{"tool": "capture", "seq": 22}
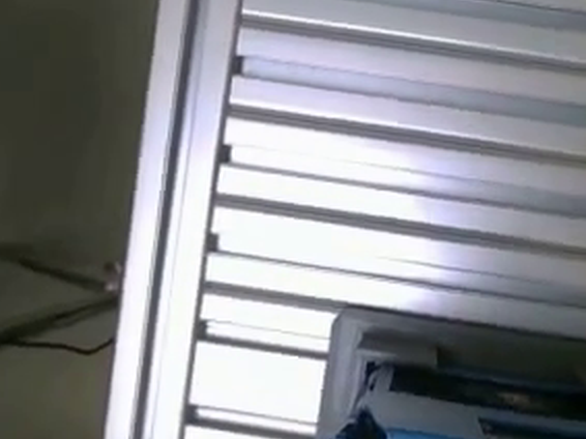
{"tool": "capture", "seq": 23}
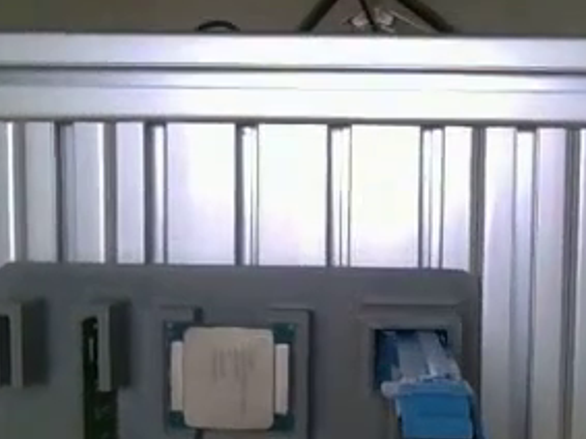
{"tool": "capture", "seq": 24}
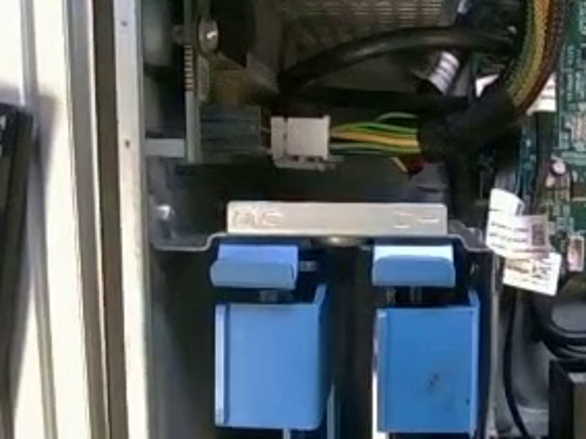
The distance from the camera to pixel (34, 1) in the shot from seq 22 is 125 centimeters.
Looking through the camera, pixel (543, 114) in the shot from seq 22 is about 35 centimeters away.
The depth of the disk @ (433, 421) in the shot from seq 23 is 18 centimeters.
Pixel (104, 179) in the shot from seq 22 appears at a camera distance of 123 centimeters.
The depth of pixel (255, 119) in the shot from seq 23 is 35 centimeters.
